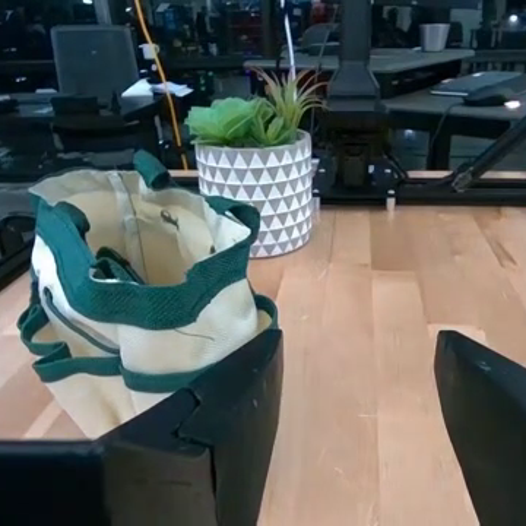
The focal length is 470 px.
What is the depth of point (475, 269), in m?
0.519
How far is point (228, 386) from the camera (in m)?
0.077
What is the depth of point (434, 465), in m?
0.291
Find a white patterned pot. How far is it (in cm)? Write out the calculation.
Location: (259, 176)
Opposite edges: (253, 149), (267, 255)
Size in pixels = sqrt((267 - 253)**2 + (255 - 149)**2) = 107 px
True size ~ 12.1 cm
Distance = focal length * true size / size in pixels = 470 * 12.1 / 107 = 53.1 cm
